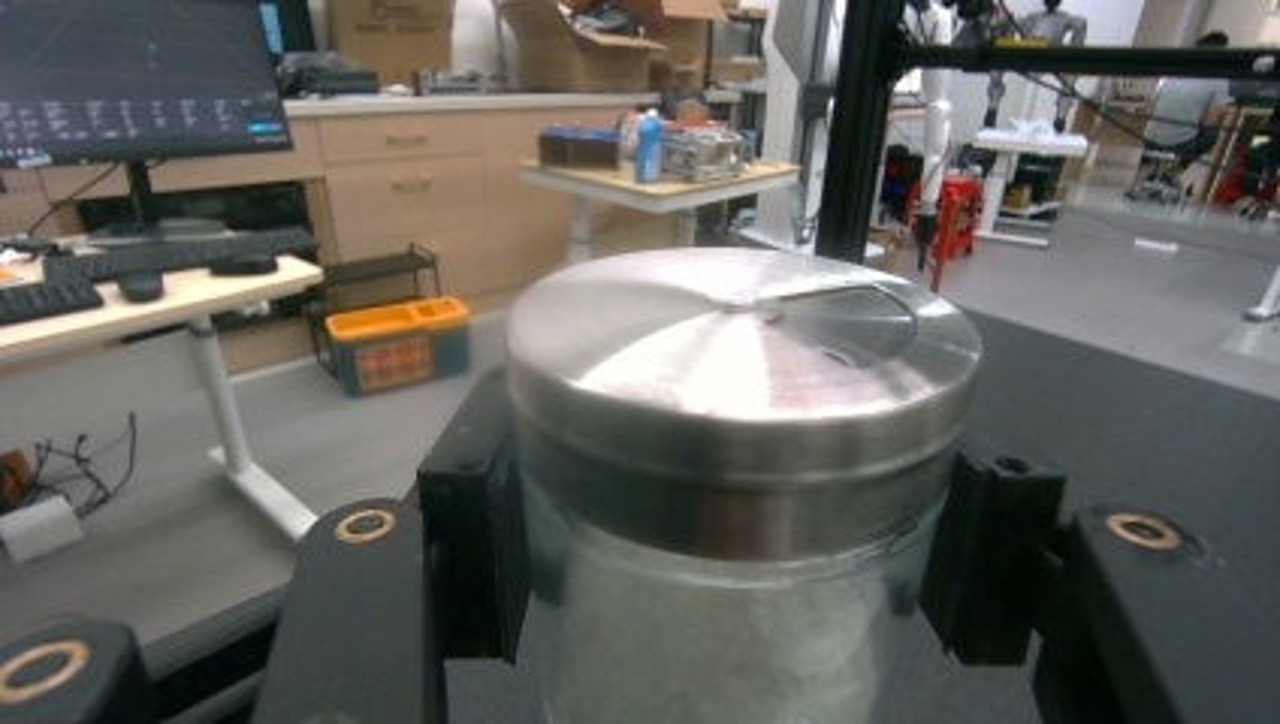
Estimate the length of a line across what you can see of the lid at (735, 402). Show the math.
Physical span ≈ 4.7 cm
Endpoints: (514, 402), (967, 402)
Span in pixels = 967 − 514 = 453 px
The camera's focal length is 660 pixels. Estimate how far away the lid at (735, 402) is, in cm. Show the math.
Distance from the camera = focal length × physical span / span in pixels = 660 × 4.7 / 453 = 6.8 cm
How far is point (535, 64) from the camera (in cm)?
251.0
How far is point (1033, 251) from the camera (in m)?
3.589
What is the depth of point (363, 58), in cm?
207.7
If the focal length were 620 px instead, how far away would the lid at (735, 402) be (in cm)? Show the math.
Distance from the camera = focal length × physical span / span in pixels = 620 × 4.7 / 453 = 6.4 cm
